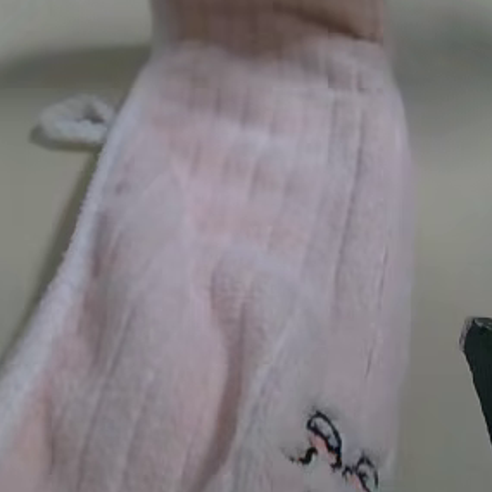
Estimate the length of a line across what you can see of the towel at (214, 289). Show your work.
Physical size ≈ 9.7 cm
Edges: (63, 265), (407, 320)
Size in the image = sqrt((407 - 63)^2 + (320 - 265)^2) = 348 px
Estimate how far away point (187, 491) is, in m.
0.138
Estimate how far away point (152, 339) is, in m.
0.164
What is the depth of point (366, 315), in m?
0.188
